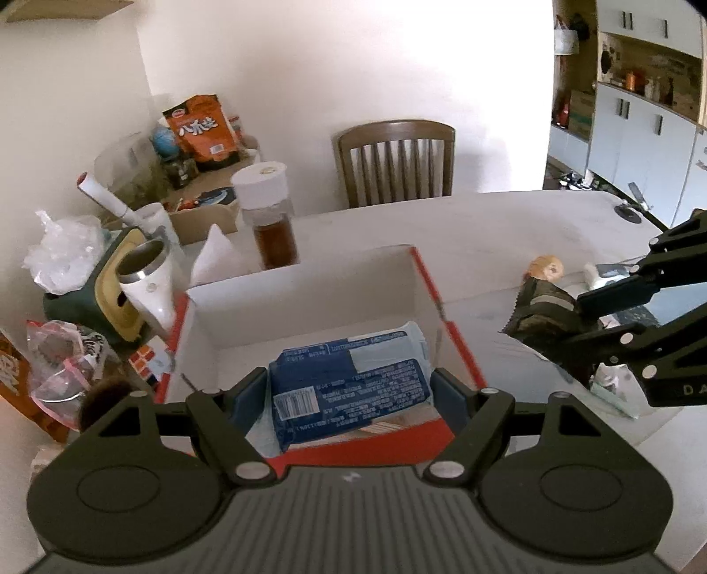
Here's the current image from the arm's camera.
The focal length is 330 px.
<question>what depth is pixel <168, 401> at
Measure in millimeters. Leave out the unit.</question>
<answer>259</answer>
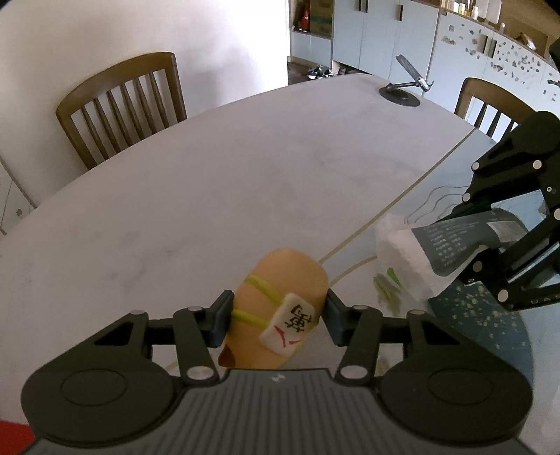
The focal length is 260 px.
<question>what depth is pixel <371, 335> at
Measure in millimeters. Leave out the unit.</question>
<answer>79</answer>
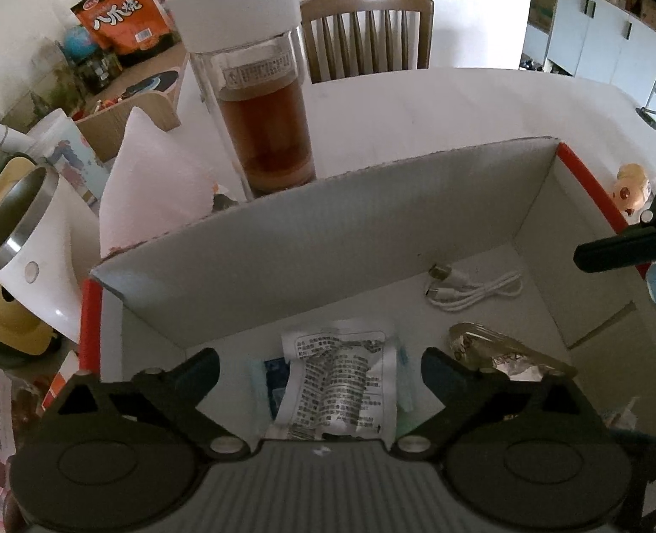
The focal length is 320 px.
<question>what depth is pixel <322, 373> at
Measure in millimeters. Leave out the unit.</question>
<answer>164</answer>
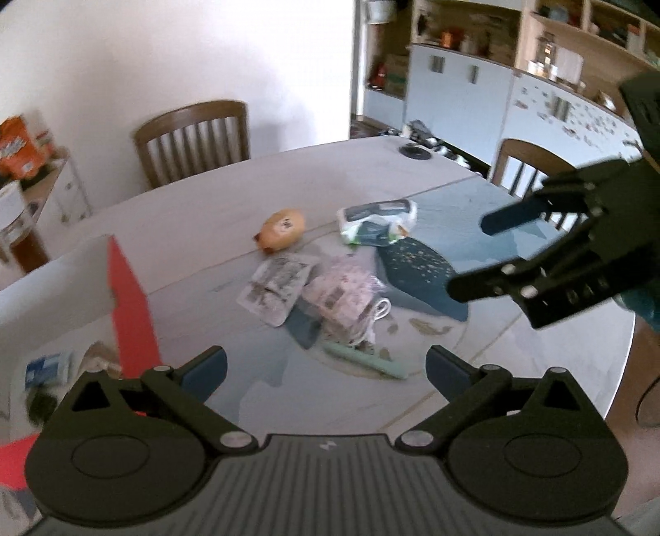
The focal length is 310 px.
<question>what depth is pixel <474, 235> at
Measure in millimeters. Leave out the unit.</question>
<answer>466</answer>
